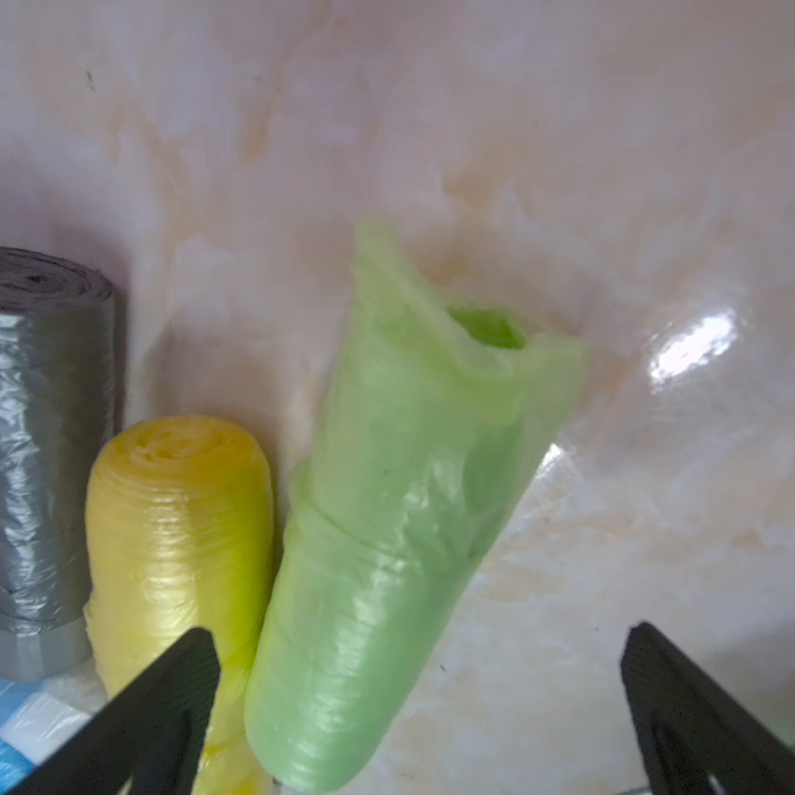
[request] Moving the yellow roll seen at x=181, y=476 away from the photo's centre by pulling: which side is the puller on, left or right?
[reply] left
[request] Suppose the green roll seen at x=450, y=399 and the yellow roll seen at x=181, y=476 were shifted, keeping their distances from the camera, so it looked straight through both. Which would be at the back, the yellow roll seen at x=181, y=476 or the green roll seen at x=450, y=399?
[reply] the yellow roll
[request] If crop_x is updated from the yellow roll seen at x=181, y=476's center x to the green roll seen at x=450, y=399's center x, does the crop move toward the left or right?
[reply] right
